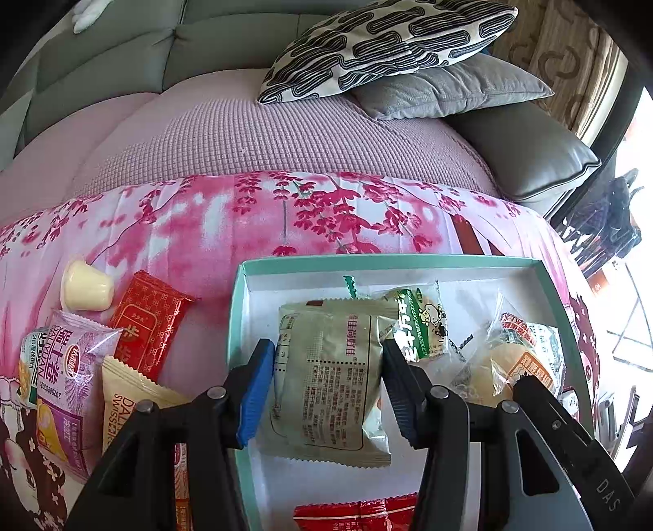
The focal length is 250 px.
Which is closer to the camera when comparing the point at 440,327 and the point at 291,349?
the point at 291,349

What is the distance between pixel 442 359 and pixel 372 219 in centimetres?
12.6

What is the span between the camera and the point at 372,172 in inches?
10.26

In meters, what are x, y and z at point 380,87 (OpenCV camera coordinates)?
(0.086, -0.299, 0.294)

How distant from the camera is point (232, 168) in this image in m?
0.234

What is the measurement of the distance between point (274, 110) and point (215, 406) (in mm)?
355

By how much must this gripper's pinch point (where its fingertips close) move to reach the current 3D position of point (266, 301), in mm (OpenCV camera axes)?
(-36, -22, 22)

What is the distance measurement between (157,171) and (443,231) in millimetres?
311

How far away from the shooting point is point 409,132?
31.6cm

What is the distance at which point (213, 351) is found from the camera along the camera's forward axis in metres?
0.134

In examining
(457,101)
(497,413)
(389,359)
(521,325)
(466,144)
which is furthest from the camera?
(466,144)

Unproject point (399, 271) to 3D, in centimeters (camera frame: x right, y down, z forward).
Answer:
(5.1, -0.6, 16.6)

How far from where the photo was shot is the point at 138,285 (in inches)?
5.37

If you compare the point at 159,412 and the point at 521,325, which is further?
the point at 521,325

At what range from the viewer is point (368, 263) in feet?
0.513

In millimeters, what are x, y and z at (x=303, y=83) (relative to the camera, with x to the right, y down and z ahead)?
(-31, -283, 276)

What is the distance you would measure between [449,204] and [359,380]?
225 millimetres

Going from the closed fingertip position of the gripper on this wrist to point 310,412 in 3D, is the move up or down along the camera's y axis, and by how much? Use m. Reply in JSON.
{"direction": "down", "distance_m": 0.023}

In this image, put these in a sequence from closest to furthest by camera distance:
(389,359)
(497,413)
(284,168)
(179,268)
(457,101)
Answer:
(497,413), (389,359), (179,268), (284,168), (457,101)

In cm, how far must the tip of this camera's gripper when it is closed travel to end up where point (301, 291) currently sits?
4.2

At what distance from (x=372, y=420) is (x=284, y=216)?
157 mm

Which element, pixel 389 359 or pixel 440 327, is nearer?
pixel 389 359

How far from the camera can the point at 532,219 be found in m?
0.287

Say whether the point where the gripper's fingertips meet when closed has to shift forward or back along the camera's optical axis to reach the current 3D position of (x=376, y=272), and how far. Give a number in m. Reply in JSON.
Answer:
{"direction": "forward", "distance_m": 0.031}

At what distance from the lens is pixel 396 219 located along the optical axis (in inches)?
8.34

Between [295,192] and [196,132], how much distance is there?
0.600 ft

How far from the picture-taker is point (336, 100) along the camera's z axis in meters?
0.320
